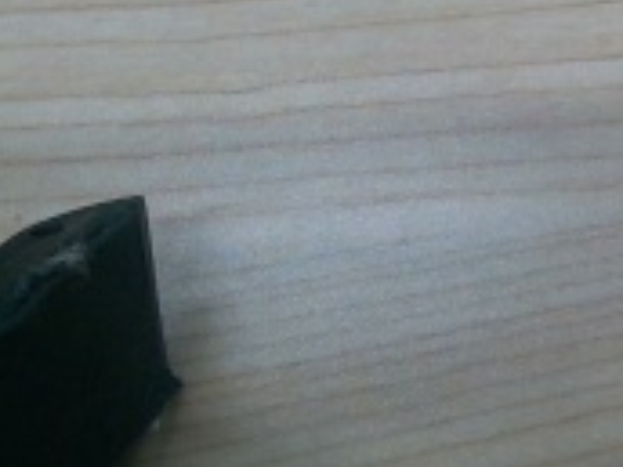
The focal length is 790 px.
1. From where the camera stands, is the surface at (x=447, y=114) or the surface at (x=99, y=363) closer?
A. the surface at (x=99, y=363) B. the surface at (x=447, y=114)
A.
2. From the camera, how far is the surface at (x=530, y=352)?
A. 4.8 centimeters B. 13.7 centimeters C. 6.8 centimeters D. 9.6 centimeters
D.
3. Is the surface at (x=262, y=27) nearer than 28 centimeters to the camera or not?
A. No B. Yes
B.
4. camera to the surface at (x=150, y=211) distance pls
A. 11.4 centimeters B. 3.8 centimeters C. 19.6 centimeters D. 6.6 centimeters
A.
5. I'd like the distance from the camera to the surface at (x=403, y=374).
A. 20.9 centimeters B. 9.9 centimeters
B.
